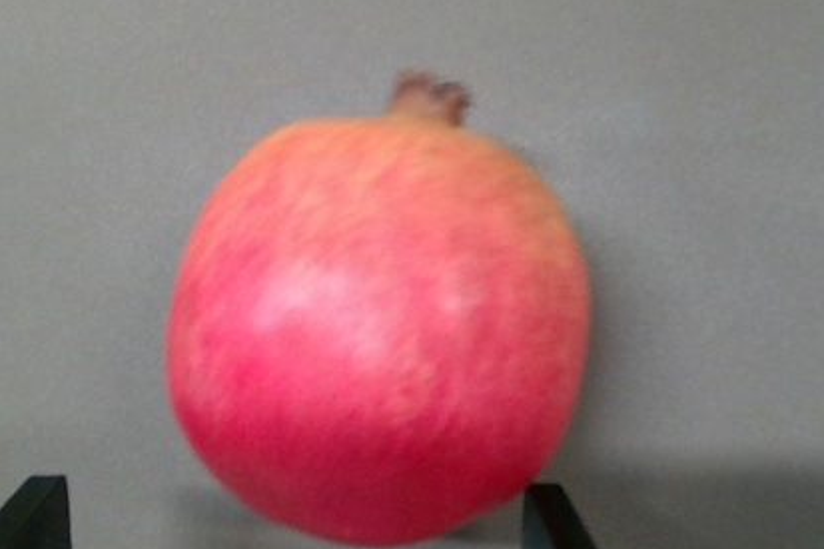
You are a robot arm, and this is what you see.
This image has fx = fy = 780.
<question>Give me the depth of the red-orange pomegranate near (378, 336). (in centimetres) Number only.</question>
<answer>11.9</answer>
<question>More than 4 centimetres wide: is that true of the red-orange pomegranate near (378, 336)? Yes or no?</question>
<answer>yes</answer>
